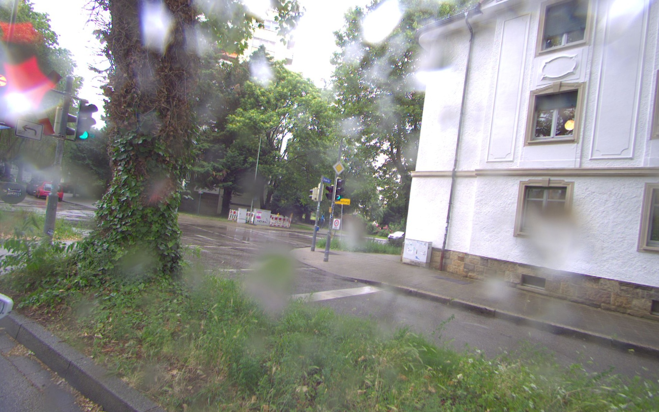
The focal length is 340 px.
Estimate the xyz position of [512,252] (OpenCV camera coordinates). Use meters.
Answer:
(6.16, 1.20, 11.47)

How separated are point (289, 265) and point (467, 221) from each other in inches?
277

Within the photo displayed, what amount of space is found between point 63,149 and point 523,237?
12706 mm

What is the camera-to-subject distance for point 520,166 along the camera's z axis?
37.6ft

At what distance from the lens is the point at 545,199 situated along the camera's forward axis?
11064mm

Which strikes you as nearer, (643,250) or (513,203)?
(643,250)

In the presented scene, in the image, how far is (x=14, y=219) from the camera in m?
9.63

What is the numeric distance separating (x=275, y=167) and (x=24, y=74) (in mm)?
28605

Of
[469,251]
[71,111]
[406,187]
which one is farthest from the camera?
[406,187]

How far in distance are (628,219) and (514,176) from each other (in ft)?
10.7

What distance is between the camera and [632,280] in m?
9.21

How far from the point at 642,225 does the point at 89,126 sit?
1378cm

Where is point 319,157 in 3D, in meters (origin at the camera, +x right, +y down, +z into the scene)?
(-1.25, -5.76, 35.09)

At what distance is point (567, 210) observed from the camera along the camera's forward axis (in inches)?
409

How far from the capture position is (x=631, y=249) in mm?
9283

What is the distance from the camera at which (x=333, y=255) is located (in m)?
15.1

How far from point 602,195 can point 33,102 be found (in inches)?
553

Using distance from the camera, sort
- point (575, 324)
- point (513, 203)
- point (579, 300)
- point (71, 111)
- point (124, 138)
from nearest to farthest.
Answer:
1. point (71, 111)
2. point (575, 324)
3. point (579, 300)
4. point (513, 203)
5. point (124, 138)

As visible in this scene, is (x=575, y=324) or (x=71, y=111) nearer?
(x=71, y=111)

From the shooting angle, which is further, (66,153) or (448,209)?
(448,209)

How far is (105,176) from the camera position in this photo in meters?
37.7

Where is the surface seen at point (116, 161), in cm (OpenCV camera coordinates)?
(-2138, -515, 3371)

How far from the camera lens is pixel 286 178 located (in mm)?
35925
